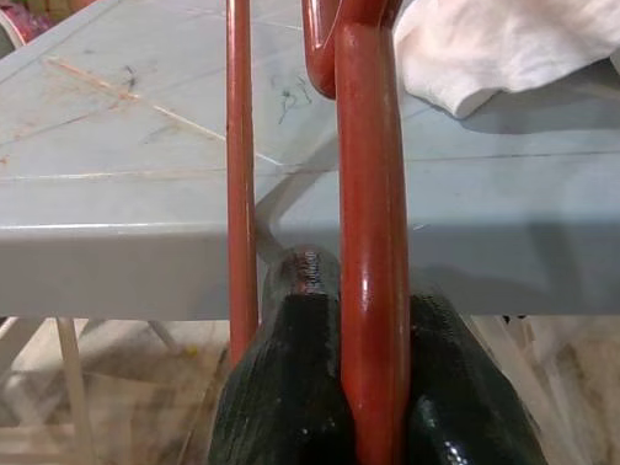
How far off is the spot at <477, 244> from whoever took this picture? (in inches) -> 5.2 in
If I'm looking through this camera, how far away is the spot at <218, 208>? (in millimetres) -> 142 mm
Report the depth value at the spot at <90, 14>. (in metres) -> 0.362 m
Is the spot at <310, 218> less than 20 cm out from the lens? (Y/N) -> Y
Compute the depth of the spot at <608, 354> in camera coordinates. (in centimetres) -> 94.5 cm
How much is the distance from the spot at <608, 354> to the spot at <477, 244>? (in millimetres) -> 1001 mm
